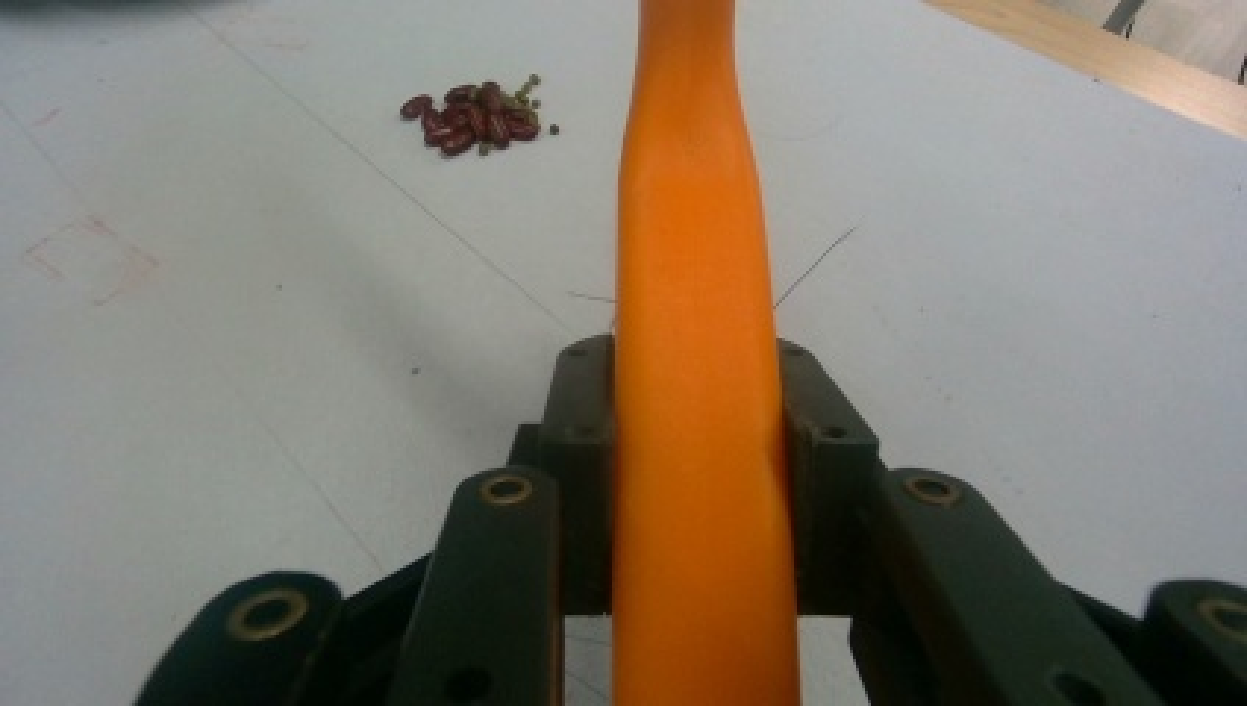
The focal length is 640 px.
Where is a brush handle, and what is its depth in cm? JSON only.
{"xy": [701, 442], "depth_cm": 8.2}
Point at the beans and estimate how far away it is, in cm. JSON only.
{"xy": [474, 122], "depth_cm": 27.3}
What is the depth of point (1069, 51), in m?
0.37
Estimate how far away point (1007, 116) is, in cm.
30.2
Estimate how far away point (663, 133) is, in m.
0.11
